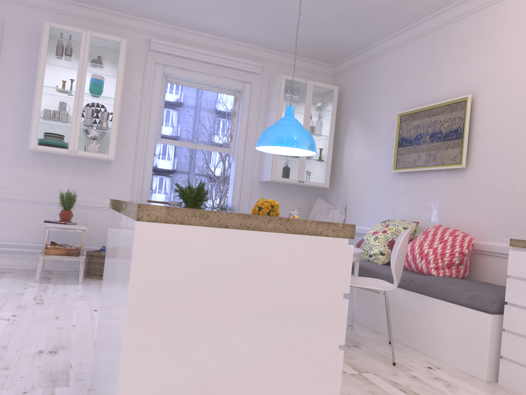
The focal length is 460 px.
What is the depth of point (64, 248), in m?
4.326
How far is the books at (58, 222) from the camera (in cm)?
458.4
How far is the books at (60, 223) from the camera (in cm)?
458.3
